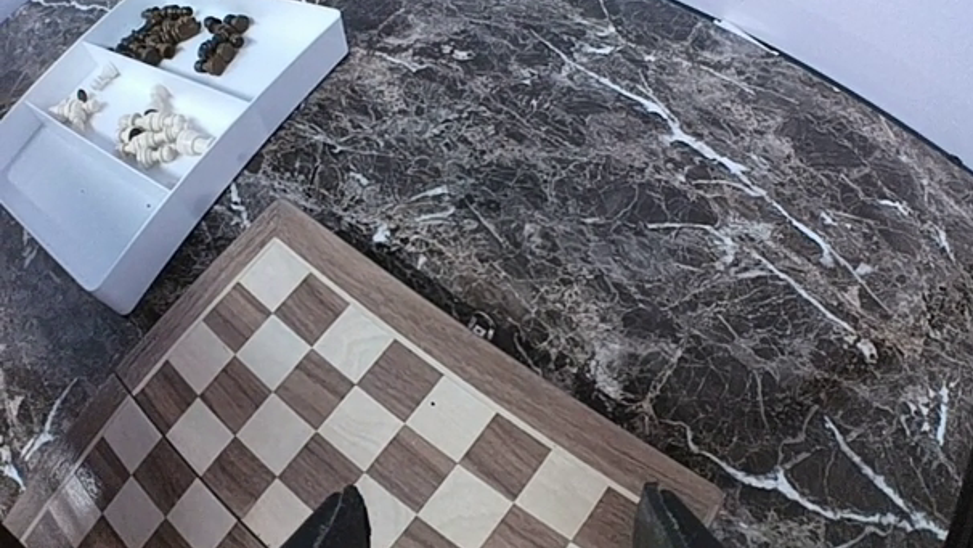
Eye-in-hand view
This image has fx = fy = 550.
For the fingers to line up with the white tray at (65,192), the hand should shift three hundred forty-four millimetres to the left.
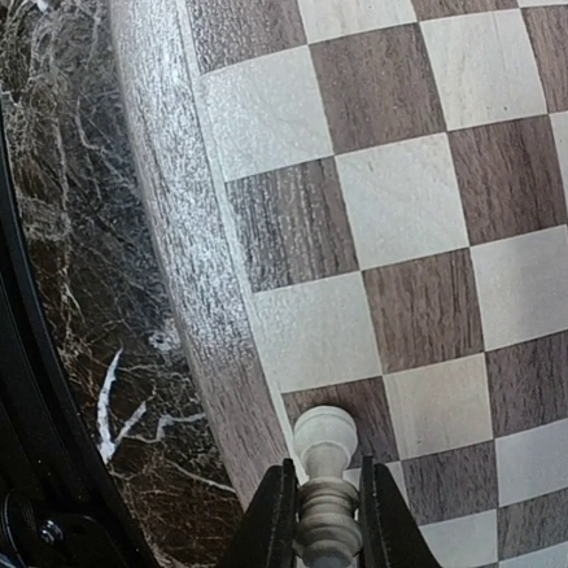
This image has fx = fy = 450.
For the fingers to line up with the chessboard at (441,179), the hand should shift twenty-nine millimetres to the right.
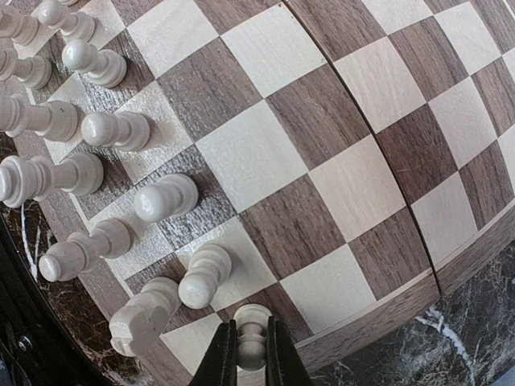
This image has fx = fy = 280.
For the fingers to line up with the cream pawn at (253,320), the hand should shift one millimetre to the right.
